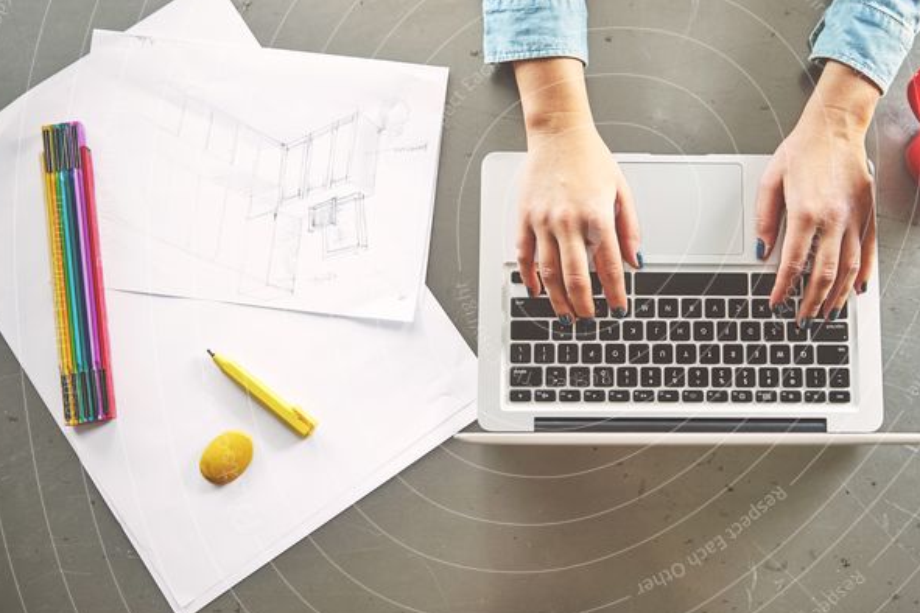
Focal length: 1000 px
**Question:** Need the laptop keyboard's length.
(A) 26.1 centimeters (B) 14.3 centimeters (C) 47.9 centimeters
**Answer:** A

